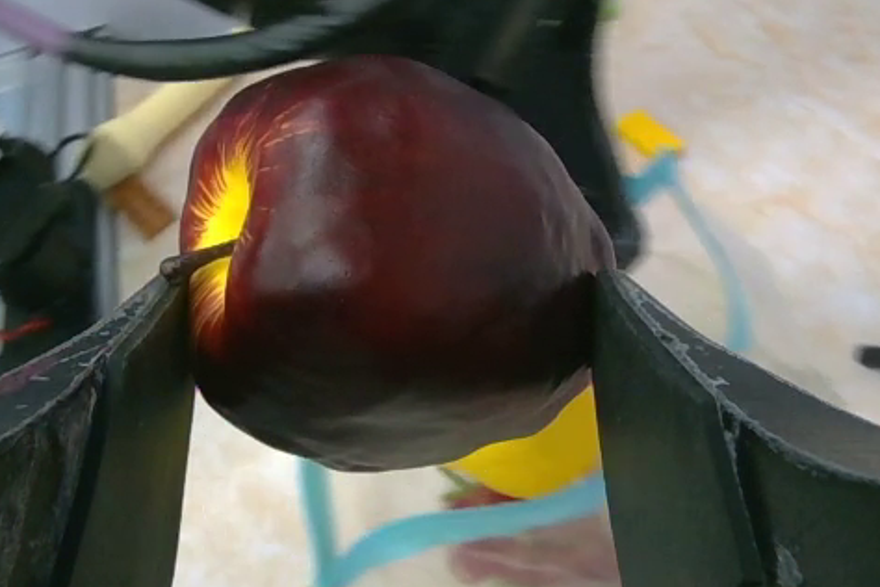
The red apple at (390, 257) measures 3 inches across.
